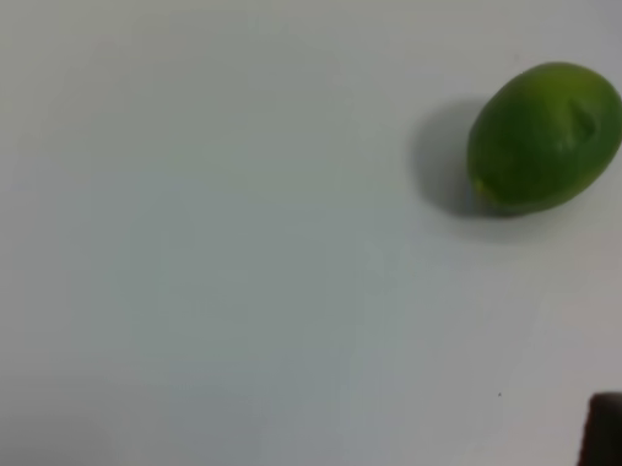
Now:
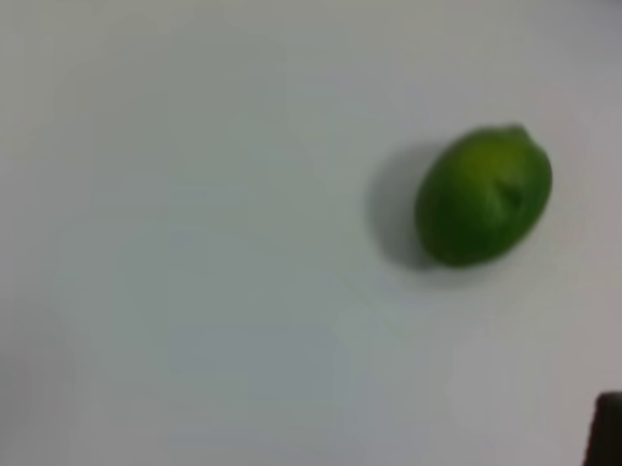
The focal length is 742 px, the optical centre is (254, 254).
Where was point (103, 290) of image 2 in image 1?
[103, 152]
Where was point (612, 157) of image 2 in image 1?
out of view
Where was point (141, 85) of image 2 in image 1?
out of view
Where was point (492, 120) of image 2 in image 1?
hidden
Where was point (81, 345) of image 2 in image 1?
[64, 198]
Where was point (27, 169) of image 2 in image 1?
[59, 32]
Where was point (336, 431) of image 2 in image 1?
[322, 337]
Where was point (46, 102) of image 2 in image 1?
out of view
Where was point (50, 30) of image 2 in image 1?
out of view
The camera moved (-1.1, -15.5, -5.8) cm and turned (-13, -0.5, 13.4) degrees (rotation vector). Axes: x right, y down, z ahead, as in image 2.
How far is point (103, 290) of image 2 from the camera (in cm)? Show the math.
In image 1: (103, 152)
Lens distortion: small
Without the rotation = (103, 152) rotated by (13, 0.5, -13.4) degrees = (61, 14)
Shift in y = 14 - 290 = -276 px
Pixels from centre = 14 - 254 = -240 px
Depth = (focal length * move down - pixels from centre * move ahead) / shift = (742 * (-15.5) - (-240) * (-5.8)) / (-276) = (-11501 - 1392) / (-276) = -12893 / (-276) = 46.7 cm
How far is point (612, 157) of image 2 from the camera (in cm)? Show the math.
In image 1: out of view, so can't triangulate
Depth by eye ~ 45.6 cm
